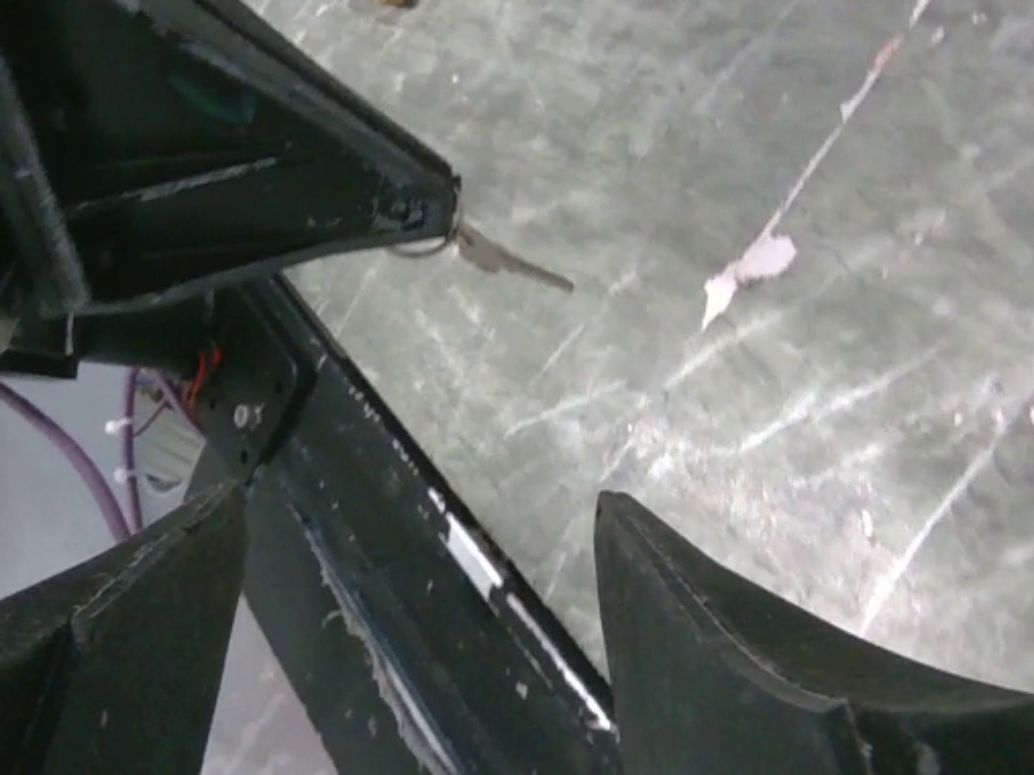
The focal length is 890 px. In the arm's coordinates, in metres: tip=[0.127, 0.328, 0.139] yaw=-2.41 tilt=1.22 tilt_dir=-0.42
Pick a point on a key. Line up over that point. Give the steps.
Key: at (512, 262)
Where the gripper would land: (780, 521)
Error right in the image ≈ -0.090 m
Error up in the image ≈ 0.091 m
Image right, in the arm's axes = (cos(yaw), sin(yaw)) = (cos(-2.41), sin(-2.41)) = (-0.744, -0.668)
Image up, in the arm's axes = (-sin(yaw), cos(yaw)) = (0.668, -0.744)
Move = error right × image right + error up × image up = -0.090 × (-0.744, -0.668) + 0.091 × (0.668, -0.744) = (0.128, -0.008) m
Goal = tip + move = (0.127, 0.328) + (0.128, -0.008) = (0.255, 0.320) m
Distance to move = √(0.128² + (-0.008)²) = 0.128 m
Lined up to begin with (within 0.02 m)? 0.128 ≥ 0.02, so no
